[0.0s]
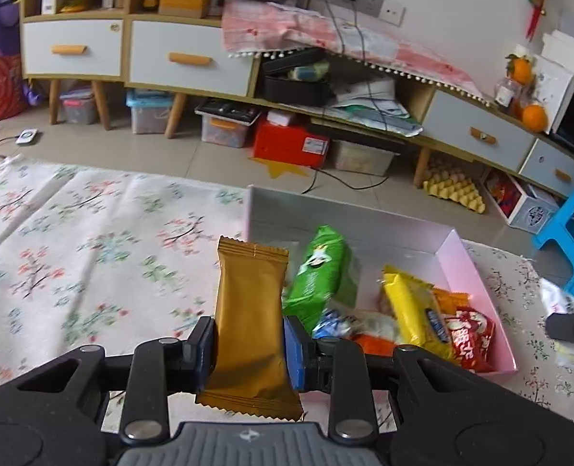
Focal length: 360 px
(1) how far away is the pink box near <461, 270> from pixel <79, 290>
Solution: Just about 38 cm.
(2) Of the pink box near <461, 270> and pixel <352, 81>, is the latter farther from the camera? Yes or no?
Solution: Yes.
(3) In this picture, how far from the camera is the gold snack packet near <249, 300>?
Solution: I'd say 14 cm.
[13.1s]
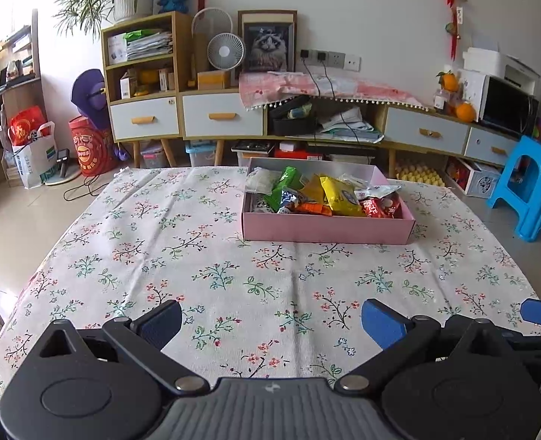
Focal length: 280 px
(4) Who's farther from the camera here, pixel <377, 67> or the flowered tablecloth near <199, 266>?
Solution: It's pixel <377, 67>.
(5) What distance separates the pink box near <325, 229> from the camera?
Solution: The pink box near <325, 229> sits about 37 cm away.
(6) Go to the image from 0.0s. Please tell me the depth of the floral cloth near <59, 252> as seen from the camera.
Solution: Somewhere near 27 cm.
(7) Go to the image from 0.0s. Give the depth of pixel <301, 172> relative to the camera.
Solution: Maybe 109 cm.
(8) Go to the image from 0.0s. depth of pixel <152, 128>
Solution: Estimated at 107 cm.
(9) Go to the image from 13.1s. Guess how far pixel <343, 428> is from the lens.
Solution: Around 4 cm.
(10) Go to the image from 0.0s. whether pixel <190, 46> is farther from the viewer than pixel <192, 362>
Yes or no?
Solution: Yes.
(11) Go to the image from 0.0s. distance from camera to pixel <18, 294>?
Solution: Somewhere near 23 cm.
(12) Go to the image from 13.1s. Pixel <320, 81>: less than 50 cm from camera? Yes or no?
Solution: No.
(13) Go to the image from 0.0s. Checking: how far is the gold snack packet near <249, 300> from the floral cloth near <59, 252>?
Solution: Around 23 cm.
